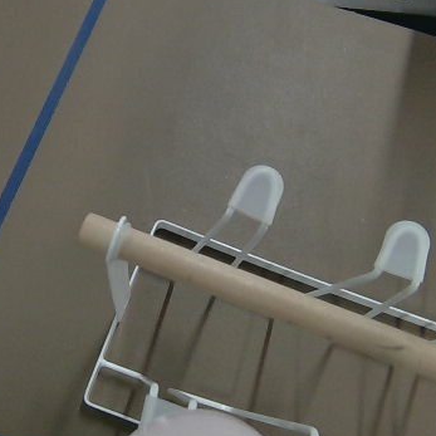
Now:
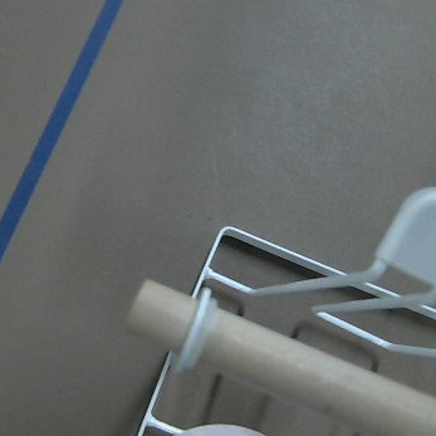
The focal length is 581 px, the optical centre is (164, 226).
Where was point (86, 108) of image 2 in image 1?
[49, 145]
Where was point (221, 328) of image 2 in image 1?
[131, 235]
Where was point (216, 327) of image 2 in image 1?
[129, 235]
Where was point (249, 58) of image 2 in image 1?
[172, 105]
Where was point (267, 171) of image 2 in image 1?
[187, 187]
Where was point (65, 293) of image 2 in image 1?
[36, 282]
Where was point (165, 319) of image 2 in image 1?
[98, 233]
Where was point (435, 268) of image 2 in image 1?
[262, 211]
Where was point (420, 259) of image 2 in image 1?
[252, 204]
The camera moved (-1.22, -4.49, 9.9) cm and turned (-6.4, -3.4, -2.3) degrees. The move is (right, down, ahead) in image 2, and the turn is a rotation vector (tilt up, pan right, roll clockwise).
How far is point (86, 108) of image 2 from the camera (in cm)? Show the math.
In image 1: (49, 145)
Lens distortion: small
Corrected for the turn = (49, 145) rotated by (6.4, 3.4, 2.3) degrees = (87, 75)
Shift in y = 75 − 108 = -33 px
Pixels from centre = 75 − 226 = -151 px
Depth = (focal length × move down − pixels from centre × move ahead) ÷ shift = (581 × (-4.49) − (-151) × 9.9) ÷ (-33) = (-2608.69 − (-1494.9)) ÷ (-33) = -1113.79 ÷ (-33) = 33.8 cm
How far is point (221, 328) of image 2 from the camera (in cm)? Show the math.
In image 1: (131, 235)
Lens distortion: small
Corrected for the turn = (131, 235) rotated by (6.4, 3.4, 2.3) degrees = (166, 169)
Shift in y = 169 − 328 = -159 px
Pixels from centre = 169 − 226 = -57 px
Depth = (focal length × move down − pixels from centre × move ahead) ÷ shift = (581 × (-4.49) − (-57) × 9.9) ÷ (-159) = (-2608.69 − (-564.3)) ÷ (-159) = -2044.39 ÷ (-159) = 12.9 cm
